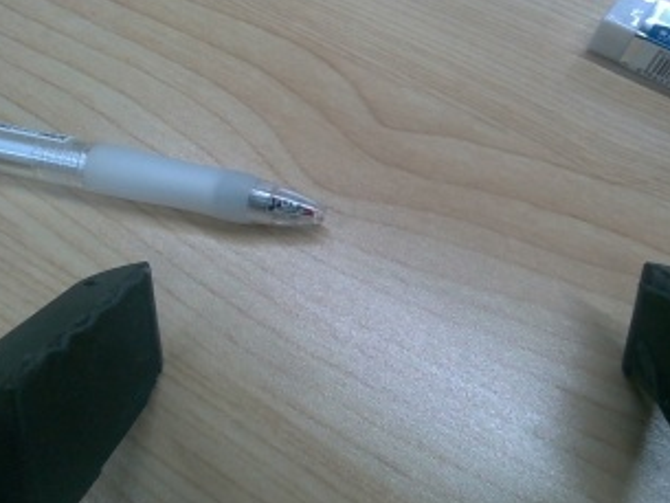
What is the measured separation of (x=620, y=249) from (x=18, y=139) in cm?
14.1

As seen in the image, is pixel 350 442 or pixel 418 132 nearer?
pixel 350 442

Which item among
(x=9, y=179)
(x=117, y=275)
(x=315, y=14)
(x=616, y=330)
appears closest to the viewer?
(x=117, y=275)

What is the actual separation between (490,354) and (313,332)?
0.121 ft

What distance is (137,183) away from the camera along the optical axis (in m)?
0.108

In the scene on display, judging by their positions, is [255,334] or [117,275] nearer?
[117,275]

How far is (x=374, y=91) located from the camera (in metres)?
0.129

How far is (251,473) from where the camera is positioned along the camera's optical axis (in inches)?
3.48

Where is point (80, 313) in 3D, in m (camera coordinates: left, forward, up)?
(0.034, 0.065, -0.008)

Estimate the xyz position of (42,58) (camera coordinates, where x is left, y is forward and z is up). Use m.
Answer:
(0.084, 0.139, 0.056)

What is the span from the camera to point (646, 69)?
12.6cm

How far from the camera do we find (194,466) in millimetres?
89

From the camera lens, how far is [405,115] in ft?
0.411

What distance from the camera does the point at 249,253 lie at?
109 mm

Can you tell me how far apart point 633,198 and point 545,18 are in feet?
0.212

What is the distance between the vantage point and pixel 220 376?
9.7 cm

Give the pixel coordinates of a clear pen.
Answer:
[106,170]

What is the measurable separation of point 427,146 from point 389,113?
0.047 feet
